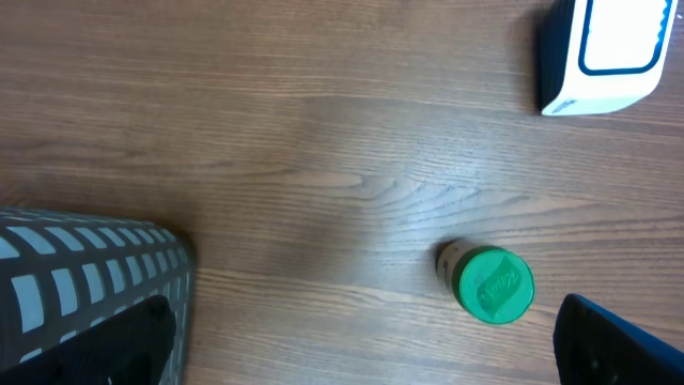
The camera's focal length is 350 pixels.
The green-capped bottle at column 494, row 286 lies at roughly 0.298 meters from the camera.
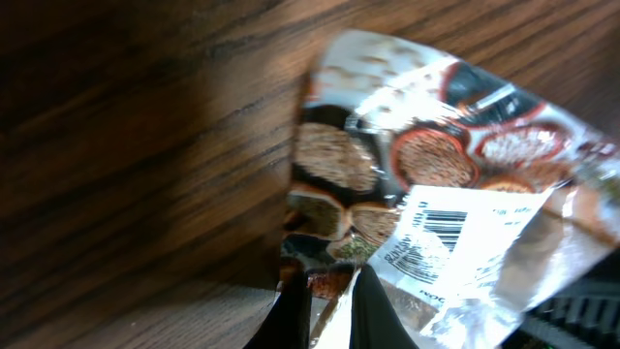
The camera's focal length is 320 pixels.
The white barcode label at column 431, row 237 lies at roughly 0.089 meters from the camera.
